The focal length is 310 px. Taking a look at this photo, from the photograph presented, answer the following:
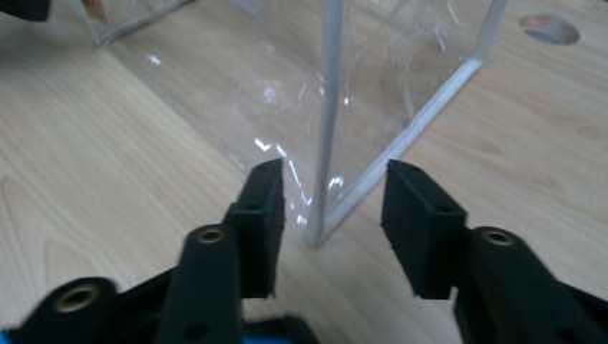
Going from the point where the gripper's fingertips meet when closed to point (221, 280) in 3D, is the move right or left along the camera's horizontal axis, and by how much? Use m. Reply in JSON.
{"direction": "left", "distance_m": 0.023}

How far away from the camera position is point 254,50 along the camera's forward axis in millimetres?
254

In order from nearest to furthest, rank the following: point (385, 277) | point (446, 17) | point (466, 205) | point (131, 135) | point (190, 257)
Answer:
point (190, 257) < point (385, 277) < point (466, 205) < point (131, 135) < point (446, 17)

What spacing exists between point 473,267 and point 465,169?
0.147m

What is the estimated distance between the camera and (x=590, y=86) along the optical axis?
0.778 ft

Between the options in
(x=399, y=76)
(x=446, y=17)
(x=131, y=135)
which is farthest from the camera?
(x=446, y=17)

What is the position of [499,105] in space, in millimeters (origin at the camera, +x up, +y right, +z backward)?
(48, 142, -225)

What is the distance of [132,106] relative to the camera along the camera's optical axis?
219 millimetres

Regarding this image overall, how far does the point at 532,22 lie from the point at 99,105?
0.374 meters

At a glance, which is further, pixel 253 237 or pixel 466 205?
pixel 466 205

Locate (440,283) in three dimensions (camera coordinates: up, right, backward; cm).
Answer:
(-2.7, 3.4, -7.6)

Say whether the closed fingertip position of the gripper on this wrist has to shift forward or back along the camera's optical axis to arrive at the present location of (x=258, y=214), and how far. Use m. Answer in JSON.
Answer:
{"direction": "back", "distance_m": 0.043}

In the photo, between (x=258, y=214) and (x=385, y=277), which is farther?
(x=385, y=277)

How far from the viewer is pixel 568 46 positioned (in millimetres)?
264

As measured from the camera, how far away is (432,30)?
0.273 m

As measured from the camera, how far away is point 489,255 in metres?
0.061

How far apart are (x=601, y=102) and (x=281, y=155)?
0.238 metres

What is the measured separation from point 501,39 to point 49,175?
35.5 centimetres

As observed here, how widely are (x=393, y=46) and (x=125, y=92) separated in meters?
0.214

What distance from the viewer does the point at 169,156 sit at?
196mm

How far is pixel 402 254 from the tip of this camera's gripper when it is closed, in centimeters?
3.6

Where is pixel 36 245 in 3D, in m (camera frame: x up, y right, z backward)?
(-0.039, -0.141, -0.163)

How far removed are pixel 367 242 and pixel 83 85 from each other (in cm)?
23.1

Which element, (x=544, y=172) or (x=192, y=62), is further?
(x=192, y=62)

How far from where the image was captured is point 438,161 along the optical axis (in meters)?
0.196

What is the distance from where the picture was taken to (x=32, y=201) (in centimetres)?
17.7

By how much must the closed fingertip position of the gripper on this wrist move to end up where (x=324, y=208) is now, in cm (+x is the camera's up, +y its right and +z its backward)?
(-1.4, 0.3, -6.3)
